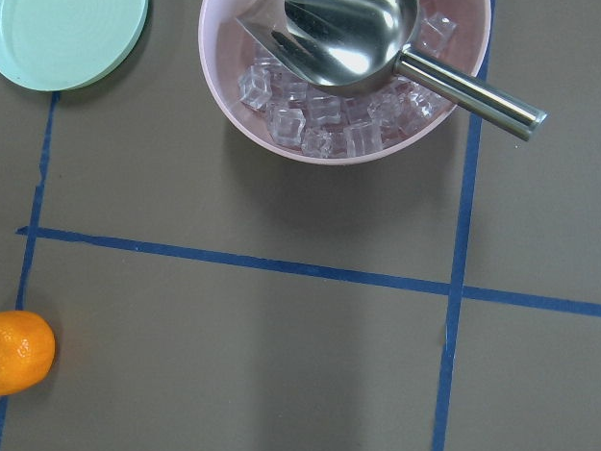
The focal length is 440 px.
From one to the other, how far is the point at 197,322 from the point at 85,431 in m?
0.151

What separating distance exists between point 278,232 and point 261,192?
40 millimetres

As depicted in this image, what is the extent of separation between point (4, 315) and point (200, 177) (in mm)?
214

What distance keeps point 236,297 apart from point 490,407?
0.232m

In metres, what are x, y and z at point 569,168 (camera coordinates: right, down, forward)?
(0.221, -0.047, 0.365)

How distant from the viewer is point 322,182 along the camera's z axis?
39.7 cm

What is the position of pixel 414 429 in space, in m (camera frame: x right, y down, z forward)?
(0.095, 0.169, 0.370)

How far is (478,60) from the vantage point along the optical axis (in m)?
0.291

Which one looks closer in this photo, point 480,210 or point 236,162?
point 480,210

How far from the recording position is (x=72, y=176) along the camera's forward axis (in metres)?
0.439

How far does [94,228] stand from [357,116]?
0.273 m

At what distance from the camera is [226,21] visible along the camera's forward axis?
34.7cm

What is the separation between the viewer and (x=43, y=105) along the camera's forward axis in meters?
0.450

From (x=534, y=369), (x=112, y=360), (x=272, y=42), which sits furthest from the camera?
(x=112, y=360)

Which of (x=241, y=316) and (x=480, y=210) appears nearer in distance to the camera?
(x=480, y=210)

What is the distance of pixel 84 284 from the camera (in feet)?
1.403

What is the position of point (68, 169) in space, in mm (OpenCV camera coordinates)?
(-230, -55, 440)

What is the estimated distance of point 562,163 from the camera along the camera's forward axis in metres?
0.367

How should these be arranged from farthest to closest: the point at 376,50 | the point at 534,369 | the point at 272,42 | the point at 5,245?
the point at 5,245 → the point at 534,369 → the point at 272,42 → the point at 376,50

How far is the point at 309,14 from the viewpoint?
312mm

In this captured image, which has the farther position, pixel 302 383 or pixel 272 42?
pixel 302 383

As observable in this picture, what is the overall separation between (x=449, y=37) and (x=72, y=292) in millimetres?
404

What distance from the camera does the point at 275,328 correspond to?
1.294ft
